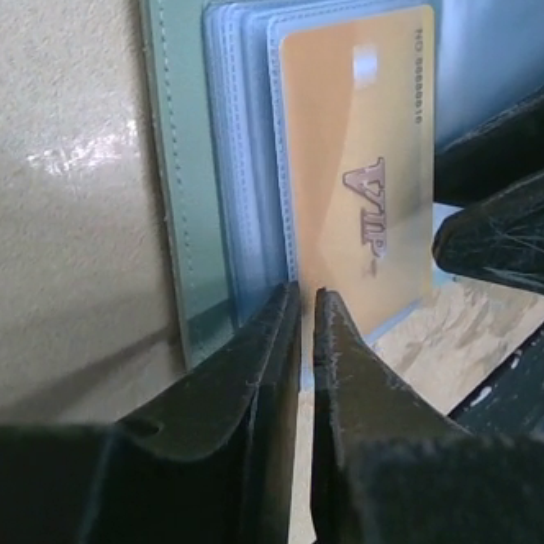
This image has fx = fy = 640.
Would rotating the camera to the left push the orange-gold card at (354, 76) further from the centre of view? yes
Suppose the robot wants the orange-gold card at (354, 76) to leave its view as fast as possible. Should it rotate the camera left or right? left
